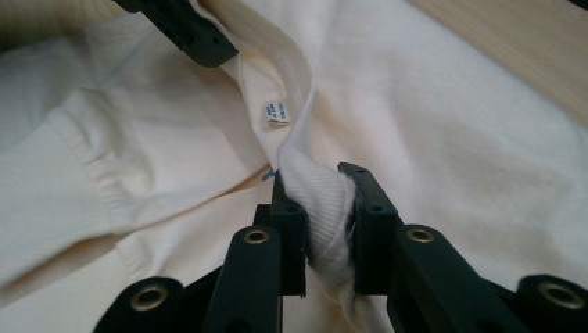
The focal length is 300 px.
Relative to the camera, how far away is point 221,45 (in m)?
0.14

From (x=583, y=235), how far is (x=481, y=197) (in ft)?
0.15

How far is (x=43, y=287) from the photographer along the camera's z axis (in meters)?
0.13

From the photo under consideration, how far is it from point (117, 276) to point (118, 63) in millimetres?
156

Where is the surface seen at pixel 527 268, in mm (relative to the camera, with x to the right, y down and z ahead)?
(103, 45, 132)

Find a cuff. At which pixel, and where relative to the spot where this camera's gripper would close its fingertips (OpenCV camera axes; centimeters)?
(90, 160), offset (-11.2, -1.0, 4.0)

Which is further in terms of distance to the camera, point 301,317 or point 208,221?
point 208,221

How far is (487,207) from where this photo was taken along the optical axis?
0.16 m

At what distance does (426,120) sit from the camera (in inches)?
7.33

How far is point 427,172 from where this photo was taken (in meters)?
0.17

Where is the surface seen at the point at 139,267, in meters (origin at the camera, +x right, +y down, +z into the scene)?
(-0.058, 0.038, 0.113)

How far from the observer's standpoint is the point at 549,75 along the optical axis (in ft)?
0.77

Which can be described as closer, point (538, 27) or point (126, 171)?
point (126, 171)

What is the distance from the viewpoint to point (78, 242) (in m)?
0.12

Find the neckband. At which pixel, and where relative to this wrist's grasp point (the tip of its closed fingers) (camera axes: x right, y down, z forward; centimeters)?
(315, 193), offset (-0.3, 0.1, -2.8)

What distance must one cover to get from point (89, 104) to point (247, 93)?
105 mm

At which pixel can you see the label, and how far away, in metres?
(278,110), 0.138 metres

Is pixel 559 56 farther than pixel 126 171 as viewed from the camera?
Yes

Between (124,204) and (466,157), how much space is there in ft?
0.60

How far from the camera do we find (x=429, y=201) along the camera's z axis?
0.528ft
